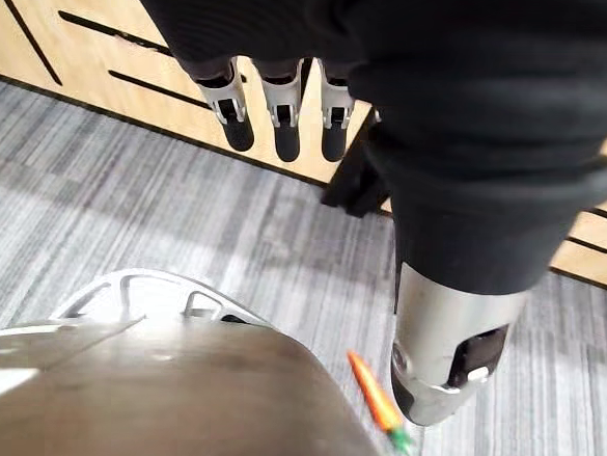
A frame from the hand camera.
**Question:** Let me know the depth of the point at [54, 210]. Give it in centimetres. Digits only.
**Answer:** 62.8

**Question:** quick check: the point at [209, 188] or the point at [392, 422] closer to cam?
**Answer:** point at [392, 422]

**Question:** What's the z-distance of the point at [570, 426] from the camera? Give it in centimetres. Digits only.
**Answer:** 64.3

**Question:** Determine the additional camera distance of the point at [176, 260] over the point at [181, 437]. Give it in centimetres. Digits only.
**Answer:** 52.8

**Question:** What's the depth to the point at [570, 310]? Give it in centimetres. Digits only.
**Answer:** 74.5

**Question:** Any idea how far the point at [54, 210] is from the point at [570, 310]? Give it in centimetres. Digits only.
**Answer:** 117.0

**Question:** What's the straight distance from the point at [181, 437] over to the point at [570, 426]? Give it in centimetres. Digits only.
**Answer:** 90.0

